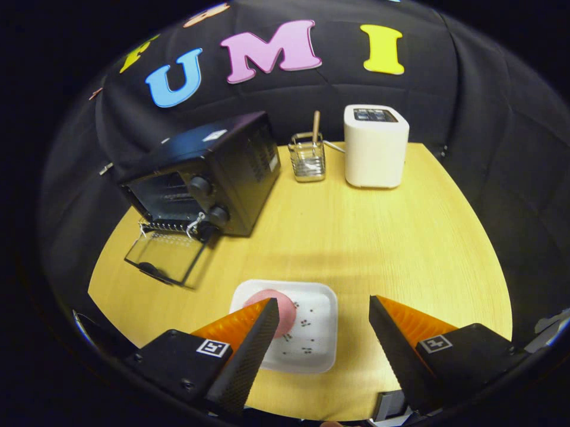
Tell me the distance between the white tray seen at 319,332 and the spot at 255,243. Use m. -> 0.211 meters.
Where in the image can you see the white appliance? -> 376,148
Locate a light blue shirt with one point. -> Can't see any light blue shirt.
